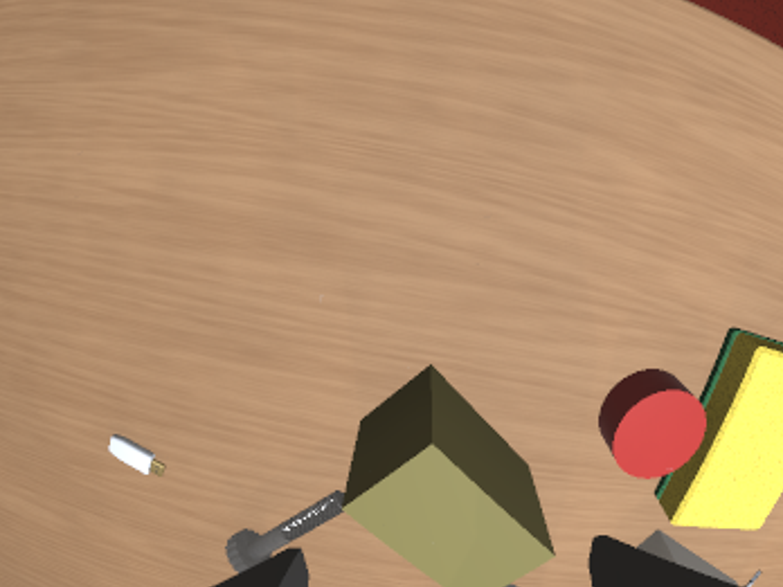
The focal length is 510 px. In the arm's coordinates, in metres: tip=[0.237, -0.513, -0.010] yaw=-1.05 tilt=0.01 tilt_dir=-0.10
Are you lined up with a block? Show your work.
Block: pixel (446, 491)
Going straight down, the gripper lands at: (446, 525)
Gap right in the picture ≈ 0.000 m
Gap up in the picture ≈ 0.015 m
Picture right, in the arm's axes = (cos(yaw), sin(yaw)) = (cos(-1.05), sin(-1.05)) = (0.498, -0.867)
Picture up, in the arm's axes = (-sin(yaw), cos(yaw)) = (0.867, 0.498)
Move = gap right × picture right + gap up × picture up = 0.000 × (0.498, -0.867) + 0.015 × (0.867, 0.498) = (0.013, 0.007) m
New position = tip + move = (0.237, -0.513) + (0.013, 0.007) = (0.250, -0.506) m
Distance to move = √(0.013² + 0.007²) = 0.015 m
Lined up (within 0.02 m)? 0.015 < 0.02, so yes
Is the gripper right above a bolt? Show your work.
Bolt: pixel (255, 549)
Going straight down, the gripper lands at: (446, 525)
Gap right in the picture ≈ -0.090 m
Gap up in the picture ≈ -0.053 m
Picture right, in the arm's axes = (cos(yaw), sin(yaw)) = (cos(-1.05), sin(-1.05)) = (0.498, -0.867)
Picture up, in the arm's axes = (-sin(yaw), cos(yaw)) = (0.867, 0.498)
Move = gap right × picture right + gap up × picture up = -0.090 × (0.498, -0.867) + (-0.053) × (0.867, 0.498) = (-0.091, 0.052) m
New position = tip + move = (0.237, -0.513) + (-0.091, 0.052) = (0.146, -0.461) m
Distance to move = √((-0.091)² + 0.052²) = 0.105 m
Lined up (within 0.02 m)? 0.105 ≥ 0.02, so no
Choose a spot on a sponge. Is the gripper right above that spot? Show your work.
Sponge: pixel (750, 432)
Going straight down, the gripper lands at: (446, 525)
Gap right in the picture ≈ 0.132 m
Gap up in the picture ≈ 0.004 m
Picture right, in the arm's axes = (cos(yaw), sin(yaw)) = (cos(-1.05), sin(-1.05)) = (0.498, -0.867)
Picture up, in the arm's axes = (-sin(yaw), cos(yaw)) = (0.867, 0.498)
Move = gap right × picture right + gap up × picture up = 0.132 × (0.498, -0.867) + 0.004 × (0.867, 0.498) = (0.069, -0.112) m
New position = tip + move = (0.237, -0.513) + (0.069, -0.112) = (0.306, -0.625) m
Distance to move = √(0.069² + (-0.112)²) = 0.132 m
Lined up (within 0.02 m)? 0.132 ≥ 0.02, so no
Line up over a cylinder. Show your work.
Cylinder: pixel (651, 423)
Going straight down, the gripper lands at: (446, 525)
Gap right in the picture ≈ 0.084 m
Gap up in the picture ≈ 0.010 m
Picture right, in the arm's axes = (cos(yaw), sin(yaw)) = (cos(-1.05), sin(-1.05)) = (0.498, -0.867)
Picture up, in the arm's axes = (-sin(yaw), cos(yaw)) = (0.867, 0.498)
Move = gap right × picture right + gap up × picture up = 0.084 × (0.498, -0.867) + 0.010 × (0.867, 0.498) = (0.051, -0.068) m
New position = tip + move = (0.237, -0.513) + (0.051, -0.068) = (0.288, -0.581) m
Distance to move = √(0.051² + (-0.068)²) = 0.085 m
Lined up to begin with (within 0.02 m)? 0.085 ≥ 0.02, so no
